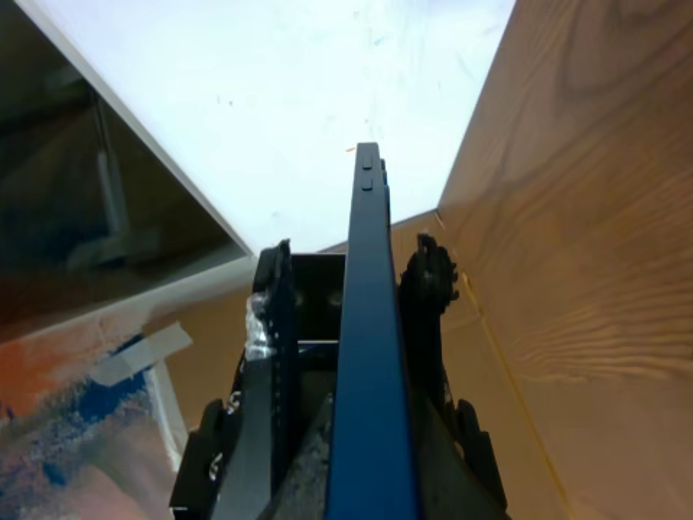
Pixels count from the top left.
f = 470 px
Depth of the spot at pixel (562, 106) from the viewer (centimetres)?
41.3 cm

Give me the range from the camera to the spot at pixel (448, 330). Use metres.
0.892 m

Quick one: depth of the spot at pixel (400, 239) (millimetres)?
916 mm

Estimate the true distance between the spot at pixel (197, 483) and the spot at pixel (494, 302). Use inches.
27.4 in

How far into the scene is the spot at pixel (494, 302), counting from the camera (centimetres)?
78.4 cm

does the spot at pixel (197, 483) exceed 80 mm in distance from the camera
yes

